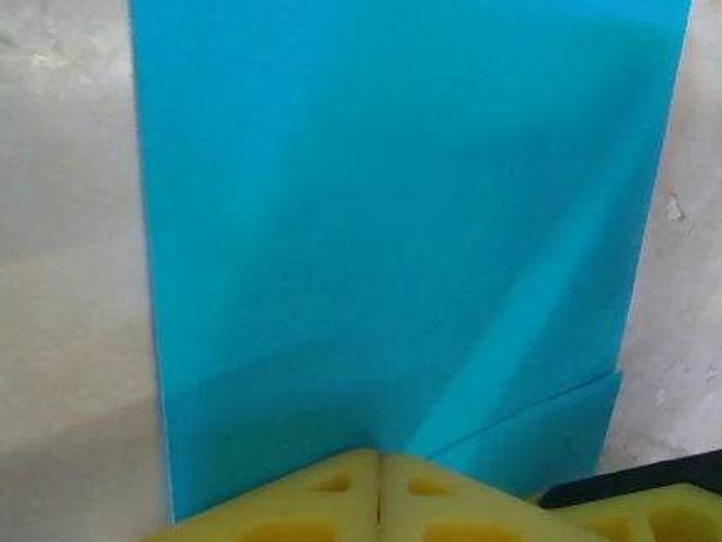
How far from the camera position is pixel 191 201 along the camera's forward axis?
6.4 cm

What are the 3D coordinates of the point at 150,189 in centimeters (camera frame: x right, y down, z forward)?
(-1.9, -0.8, 6.1)

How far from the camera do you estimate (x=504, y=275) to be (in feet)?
0.343

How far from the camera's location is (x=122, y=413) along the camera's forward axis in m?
0.066

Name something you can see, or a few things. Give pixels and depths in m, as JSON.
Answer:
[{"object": "folded turquoise paper", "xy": [401, 120], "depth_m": 0.080}]

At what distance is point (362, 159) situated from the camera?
0.253 ft

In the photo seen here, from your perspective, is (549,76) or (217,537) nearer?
(217,537)

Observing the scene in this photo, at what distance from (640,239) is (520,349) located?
0.140 ft

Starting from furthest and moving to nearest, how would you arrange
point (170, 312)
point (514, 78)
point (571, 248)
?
point (571, 248) > point (514, 78) > point (170, 312)

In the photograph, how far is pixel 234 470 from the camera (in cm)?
7.8

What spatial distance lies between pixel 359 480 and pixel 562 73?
0.067 m

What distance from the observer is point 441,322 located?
9.7cm

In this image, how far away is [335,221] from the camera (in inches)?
3.05

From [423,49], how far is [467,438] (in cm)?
6.4

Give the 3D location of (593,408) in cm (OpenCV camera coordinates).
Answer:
(5.0, 2.9, 14.3)

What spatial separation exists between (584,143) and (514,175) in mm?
20

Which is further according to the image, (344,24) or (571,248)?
(571,248)

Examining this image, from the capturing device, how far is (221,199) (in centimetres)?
6.6
